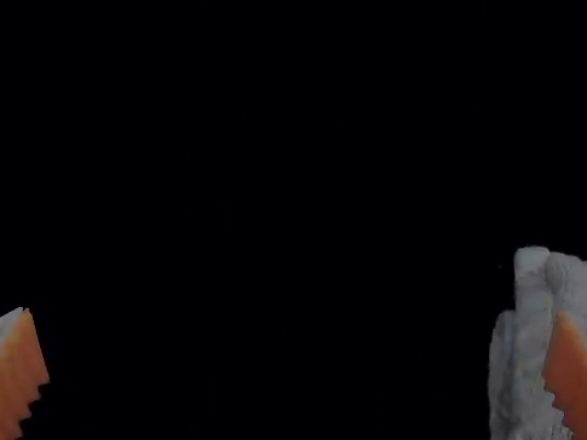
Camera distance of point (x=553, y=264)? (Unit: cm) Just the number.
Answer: 24.2
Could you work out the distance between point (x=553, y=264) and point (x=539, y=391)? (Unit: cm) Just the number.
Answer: 5.4
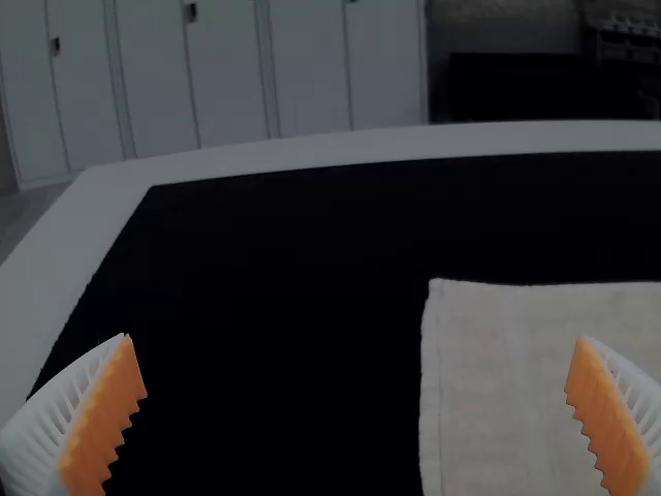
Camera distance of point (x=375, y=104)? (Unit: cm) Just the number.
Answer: 355.8
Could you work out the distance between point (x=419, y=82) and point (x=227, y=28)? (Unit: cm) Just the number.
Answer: 128.2
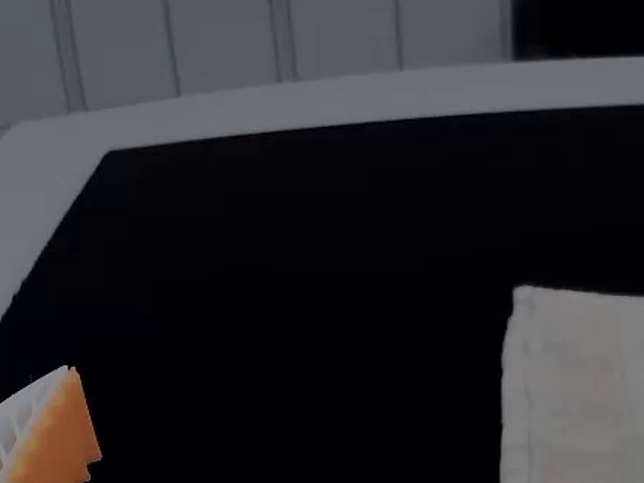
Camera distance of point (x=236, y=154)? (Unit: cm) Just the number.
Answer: 83.3
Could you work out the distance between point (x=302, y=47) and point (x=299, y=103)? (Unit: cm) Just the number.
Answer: 267.0
